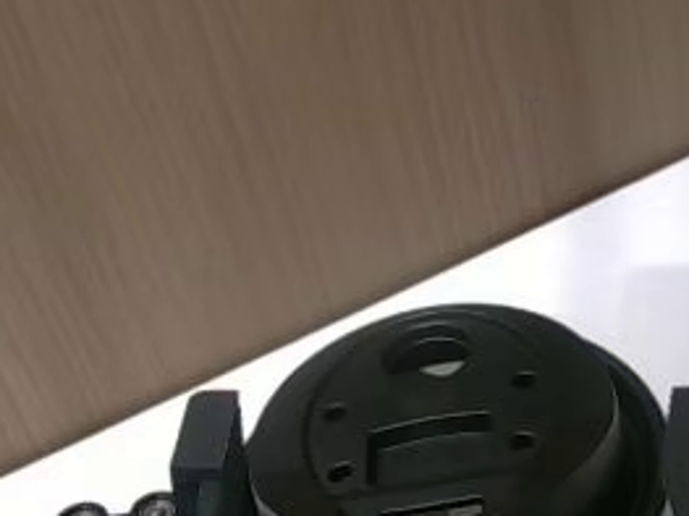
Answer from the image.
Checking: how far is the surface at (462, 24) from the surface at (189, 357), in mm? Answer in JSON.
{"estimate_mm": 167}

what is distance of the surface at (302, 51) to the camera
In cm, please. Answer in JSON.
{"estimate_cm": 37.2}

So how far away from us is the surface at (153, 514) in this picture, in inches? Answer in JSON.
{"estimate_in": 6.4}

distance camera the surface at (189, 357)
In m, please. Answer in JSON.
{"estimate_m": 0.409}

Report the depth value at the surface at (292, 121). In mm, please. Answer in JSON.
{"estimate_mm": 383}

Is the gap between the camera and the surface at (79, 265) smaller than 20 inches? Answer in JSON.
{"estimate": true}

